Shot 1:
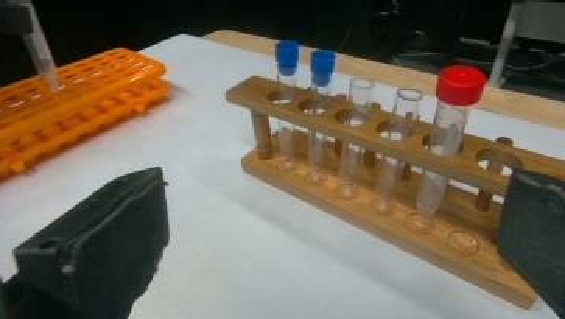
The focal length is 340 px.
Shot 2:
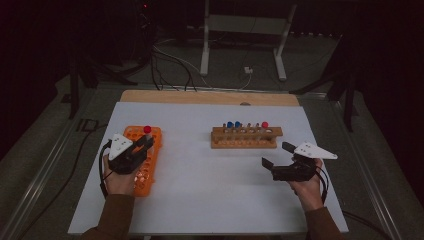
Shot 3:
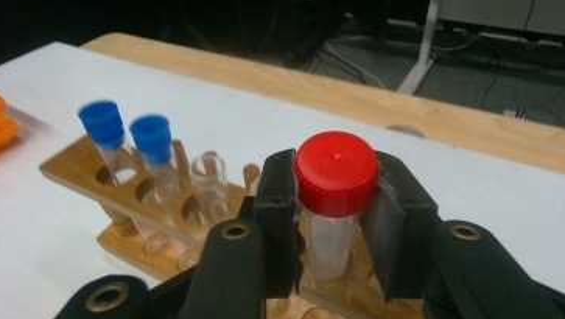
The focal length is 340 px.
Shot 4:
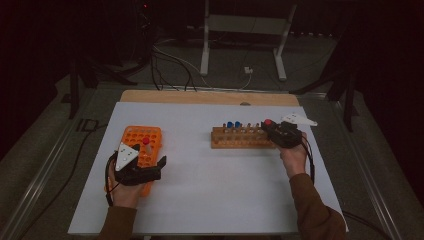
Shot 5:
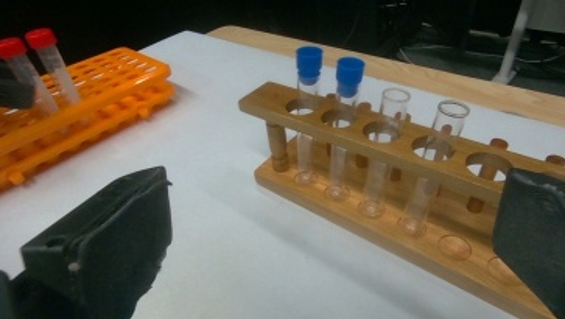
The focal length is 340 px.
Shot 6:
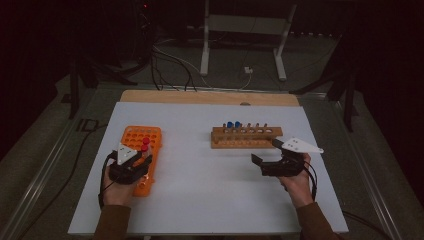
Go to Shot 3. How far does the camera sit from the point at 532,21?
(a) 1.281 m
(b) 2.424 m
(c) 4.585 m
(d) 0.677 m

a

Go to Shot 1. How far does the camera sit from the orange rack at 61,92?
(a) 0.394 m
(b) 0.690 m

a

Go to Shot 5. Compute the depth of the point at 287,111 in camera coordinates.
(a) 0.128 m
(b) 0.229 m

b

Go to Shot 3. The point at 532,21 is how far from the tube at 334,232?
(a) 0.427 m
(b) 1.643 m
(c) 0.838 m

b

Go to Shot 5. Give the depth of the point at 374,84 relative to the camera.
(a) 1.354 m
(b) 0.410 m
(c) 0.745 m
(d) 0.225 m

b

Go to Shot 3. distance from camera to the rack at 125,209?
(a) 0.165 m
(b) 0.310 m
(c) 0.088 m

a

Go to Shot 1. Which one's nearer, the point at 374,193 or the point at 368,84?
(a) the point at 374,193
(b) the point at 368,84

b

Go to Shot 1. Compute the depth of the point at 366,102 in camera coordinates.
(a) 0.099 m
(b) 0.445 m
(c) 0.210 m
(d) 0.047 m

c

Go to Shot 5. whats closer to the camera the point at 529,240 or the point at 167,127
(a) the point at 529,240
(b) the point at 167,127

a

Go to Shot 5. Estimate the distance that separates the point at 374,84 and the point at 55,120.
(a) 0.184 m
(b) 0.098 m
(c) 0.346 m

c

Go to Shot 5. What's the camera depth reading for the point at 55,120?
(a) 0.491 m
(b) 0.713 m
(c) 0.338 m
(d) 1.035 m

c

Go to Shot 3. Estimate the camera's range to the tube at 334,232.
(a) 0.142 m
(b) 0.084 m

b

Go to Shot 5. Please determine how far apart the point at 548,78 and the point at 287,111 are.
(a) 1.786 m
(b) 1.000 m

a

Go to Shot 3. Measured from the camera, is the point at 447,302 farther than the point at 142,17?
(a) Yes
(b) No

b

